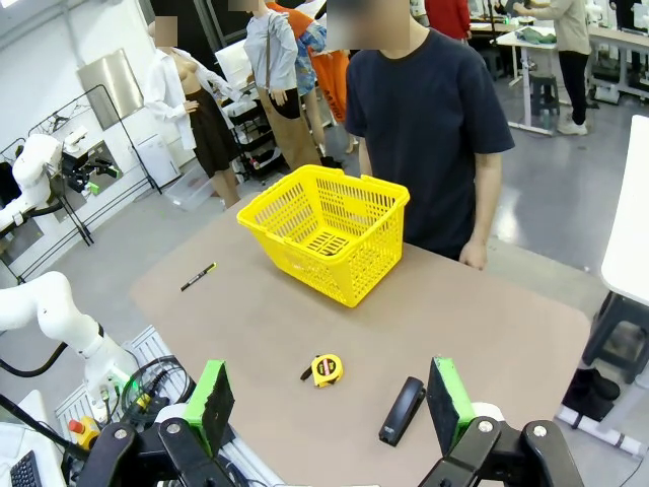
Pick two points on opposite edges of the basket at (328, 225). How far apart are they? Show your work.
Actual size: about 37.1 cm
Edge pixels: (269, 187), (398, 259)
Size in pixels = sqrt((398 - 269)^2 + (259 - 187)^2) = 148 px
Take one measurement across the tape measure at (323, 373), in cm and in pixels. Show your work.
Actual size: about 6.9 cm
Edge pixels: (315, 384), (337, 356)
Size in pixels = sqrt((337 - 315)^2 + (384 - 356)^2) = 36 px
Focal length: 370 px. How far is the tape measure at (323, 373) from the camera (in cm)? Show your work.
Depth = focal length * actual size / size in pixels = 370 * 6.9 / 36 = 70.9 cm
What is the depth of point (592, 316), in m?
1.504
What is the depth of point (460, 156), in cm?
85.2
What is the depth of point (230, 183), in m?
2.688
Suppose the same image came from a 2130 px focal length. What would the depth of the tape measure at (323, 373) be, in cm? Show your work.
Depth = focal length * actual size / size in pixels = 2130 * 6.9 / 36 = 408.2 cm
